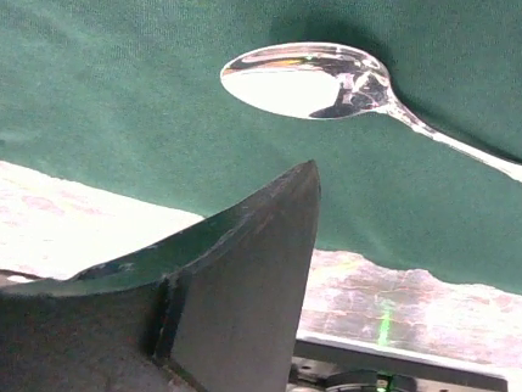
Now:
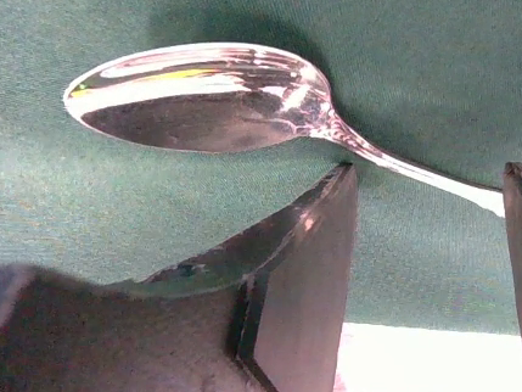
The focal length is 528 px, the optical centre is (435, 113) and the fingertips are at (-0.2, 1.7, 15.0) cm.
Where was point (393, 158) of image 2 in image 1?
[439, 132]
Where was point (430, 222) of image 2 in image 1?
[473, 188]
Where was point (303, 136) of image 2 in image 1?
[371, 112]
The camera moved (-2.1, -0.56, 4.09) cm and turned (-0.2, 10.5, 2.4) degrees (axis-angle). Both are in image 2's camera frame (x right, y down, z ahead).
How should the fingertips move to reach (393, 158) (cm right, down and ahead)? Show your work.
In image 1: (439, 132)
Lens distortion: small
With the camera's turn undone = (439, 132) rotated by (0.2, -10.5, -2.4) degrees = (342, 132)
Disparity in x = 342 − 393 = -51 px
Pixels from centre = 342 − 435 = -93 px
Depth = (focal length × move right − pixels from centre × move ahead) ÷ disparity = (528 × (-2.1) − (-93) × 4.09) ÷ (-51) = (-1108.8 − (-380.37)) ÷ (-51) = -728.43 ÷ (-51) = 14.3 cm
Right of the camera = (x − centre x) × depth ÷ focal length = (393 − 435) × 14.3 ÷ 528 = -1.1 cm
Down from the camera = (y − centre y) × depth ÷ focal length = (158 − 113) × 14.3 ÷ 528 = 1.2 cm
Offset = (right, down, depth) − fingertips = (-1.1, 1.2, 14.3) − (-0.2, 1.7, 15.0) = (-0.9, -0.5, -0.7) cm
Between the fingers? yes
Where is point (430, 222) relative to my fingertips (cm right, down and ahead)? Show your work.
In image 1: (473, 188)
Lens distortion: small
With the camera's turn undone = (473, 188) rotated by (0.2, -10.5, -2.4) degrees = (379, 187)
Disparity in x = 379 − 430 = -51 px
Pixels from centre = 379 − 435 = -56 px
Depth = (focal length × move right − pixels from centre × move ahead) ÷ disparity = (528 × (-2.1) − (-56) × 4.09) ÷ (-51) = (-1108.8 − (-229.04)) ÷ (-51) = -879.76 ÷ (-51) = 17.3 cm
Right of the camera = (x − centre x) × depth ÷ focal length = (430 − 435) × 17.3 ÷ 528 = -0.2 cm
Down from the camera = (y − centre y) × depth ÷ focal length = (222 − 113) × 17.3 ÷ 528 = 3.6 cm
Offset = (right, down, depth) − fingertips = (-0.2, 3.6, 17.3) − (-0.2, 1.7, 15.0) = (0.0, 1.9, 2.3) cm
Between the fingers? no
